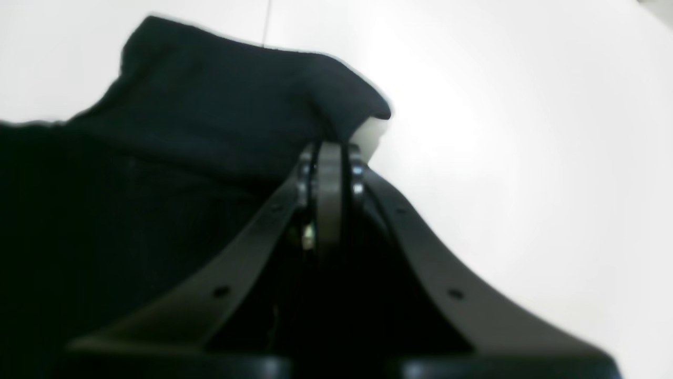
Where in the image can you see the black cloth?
(221,106)

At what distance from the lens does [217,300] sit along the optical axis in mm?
55

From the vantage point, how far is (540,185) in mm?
222

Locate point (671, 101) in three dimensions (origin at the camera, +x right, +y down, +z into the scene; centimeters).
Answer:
(27.6, -7.3, 23.2)

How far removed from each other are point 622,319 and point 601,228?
2.66 inches

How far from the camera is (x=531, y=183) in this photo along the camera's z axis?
222 millimetres

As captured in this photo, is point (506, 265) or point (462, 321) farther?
point (506, 265)

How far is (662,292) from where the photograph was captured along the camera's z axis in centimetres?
21.2

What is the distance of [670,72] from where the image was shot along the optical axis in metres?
0.235

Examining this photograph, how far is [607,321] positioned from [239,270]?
276 millimetres

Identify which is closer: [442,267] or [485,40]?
[442,267]

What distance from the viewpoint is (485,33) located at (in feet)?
0.780

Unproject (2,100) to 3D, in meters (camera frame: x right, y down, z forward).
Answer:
(-0.266, -0.071, 0.224)

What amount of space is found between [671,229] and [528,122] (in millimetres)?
137

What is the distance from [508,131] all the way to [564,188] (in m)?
0.061

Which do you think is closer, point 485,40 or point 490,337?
point 490,337

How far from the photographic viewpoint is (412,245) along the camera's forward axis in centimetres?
7.1

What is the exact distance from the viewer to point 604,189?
0.729 ft
